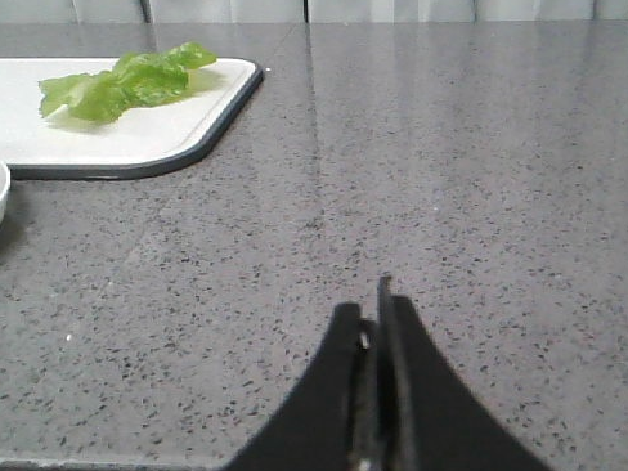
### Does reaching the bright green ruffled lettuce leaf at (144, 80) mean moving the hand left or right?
Left.

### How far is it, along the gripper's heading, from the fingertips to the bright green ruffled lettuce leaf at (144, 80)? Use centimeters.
Around 38.0 cm.

